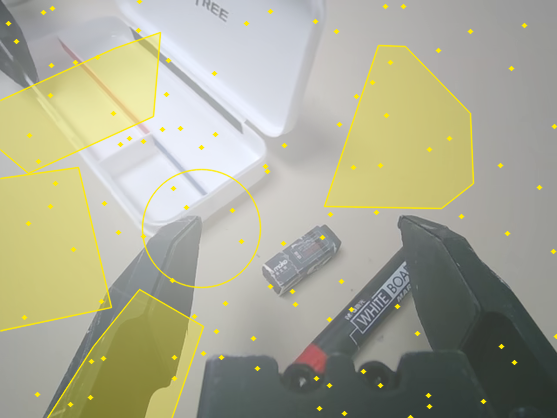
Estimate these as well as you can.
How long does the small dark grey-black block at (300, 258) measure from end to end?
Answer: Estimated 1.7 in.
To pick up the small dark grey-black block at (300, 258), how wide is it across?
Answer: 0.7 in
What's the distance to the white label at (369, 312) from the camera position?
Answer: The depth is 6.4 in.
